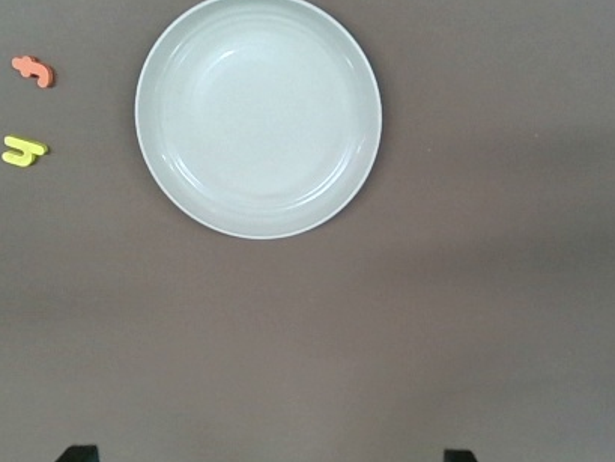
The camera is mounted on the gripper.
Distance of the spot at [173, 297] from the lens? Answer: 55.4 centimetres from the camera.
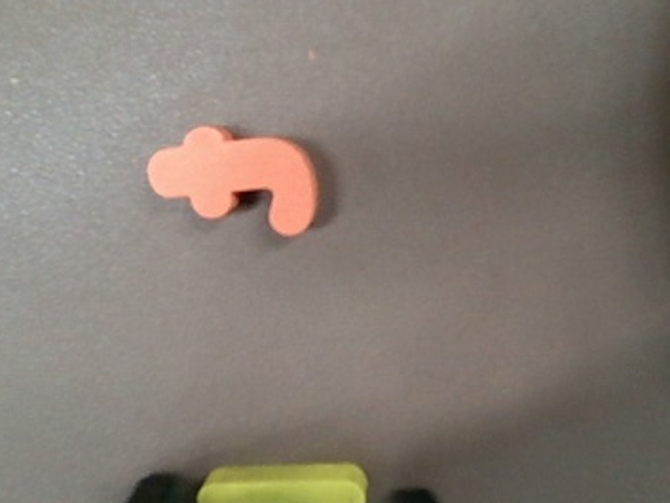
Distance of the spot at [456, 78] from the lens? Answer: 13.5 centimetres from the camera.
